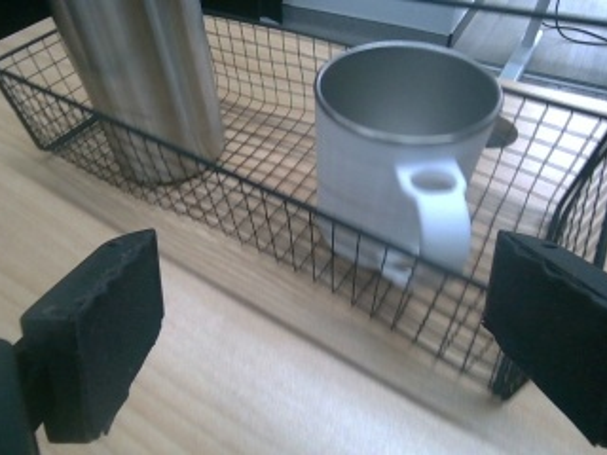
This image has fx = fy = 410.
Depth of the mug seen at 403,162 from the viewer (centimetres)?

17 cm

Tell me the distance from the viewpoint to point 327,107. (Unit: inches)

7 in

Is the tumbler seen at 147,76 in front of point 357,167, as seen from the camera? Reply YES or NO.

NO

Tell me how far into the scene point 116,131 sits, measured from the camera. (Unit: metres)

0.27 m

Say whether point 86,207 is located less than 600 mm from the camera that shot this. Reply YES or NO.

YES

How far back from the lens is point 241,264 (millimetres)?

257 mm

